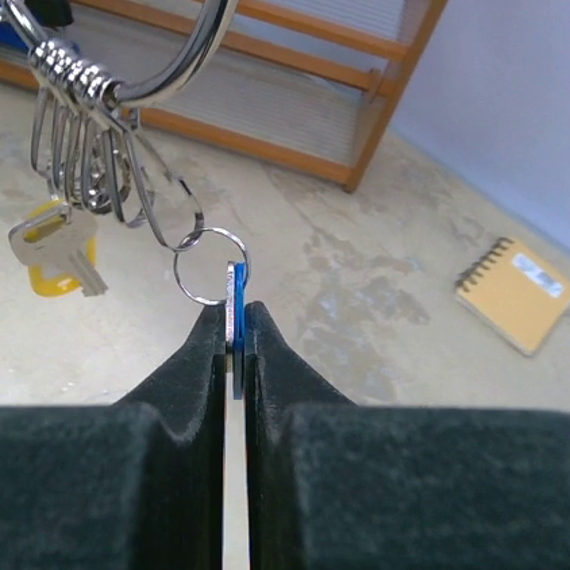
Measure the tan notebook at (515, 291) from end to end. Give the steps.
Actual size ≈ 8.4 cm
Endpoints: (478, 260), (554, 323)
Size in the image = √((554 - 478)² + (323 - 260)²) = 99 px
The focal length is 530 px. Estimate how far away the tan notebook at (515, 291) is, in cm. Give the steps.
Distance from the camera = focal length × actual size / size in the image = 530 × 8.4 / 99 = 45.0 cm
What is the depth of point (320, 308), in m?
0.448
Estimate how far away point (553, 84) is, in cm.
49.9
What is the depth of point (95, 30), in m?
0.623
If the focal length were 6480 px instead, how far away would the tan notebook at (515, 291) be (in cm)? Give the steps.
Distance from the camera = focal length × actual size / size in the image = 6480 × 8.4 / 99 = 549.8 cm
